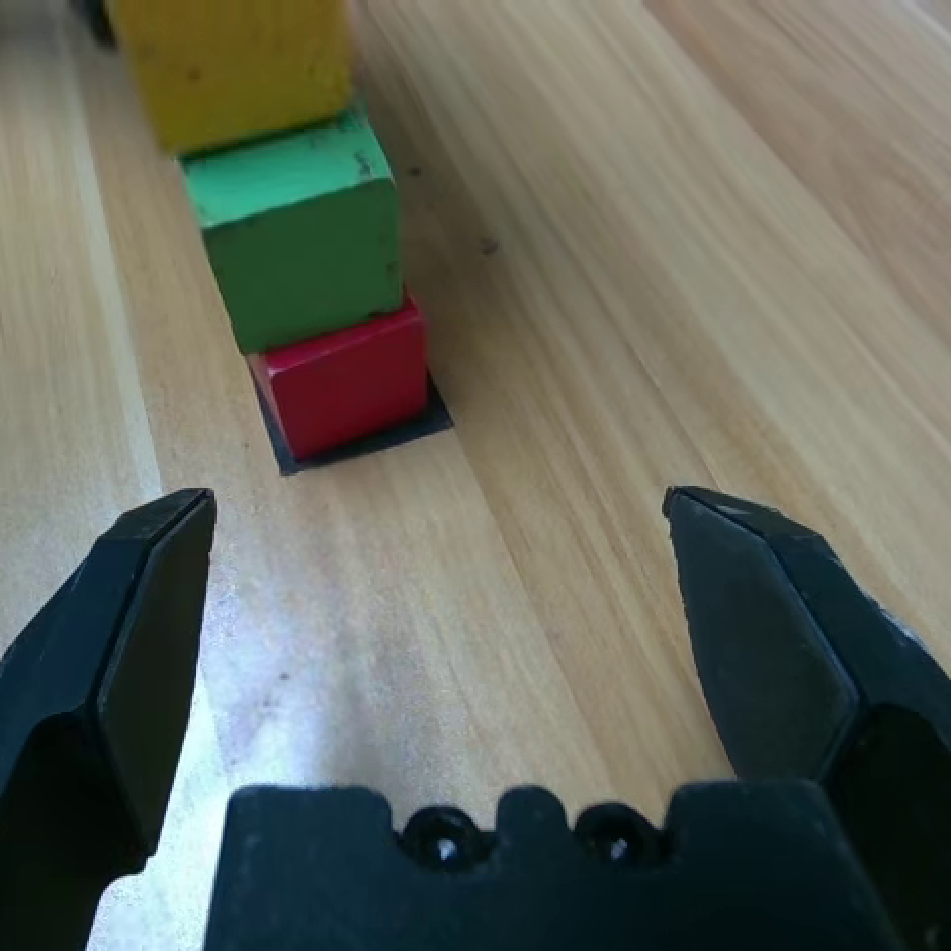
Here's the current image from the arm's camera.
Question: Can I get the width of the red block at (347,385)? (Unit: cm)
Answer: Somewhere near 4.0 centimetres.

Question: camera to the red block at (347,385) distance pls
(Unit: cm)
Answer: Roughly 19.4 centimetres.

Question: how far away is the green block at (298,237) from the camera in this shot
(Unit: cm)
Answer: Roughly 15.9 centimetres.

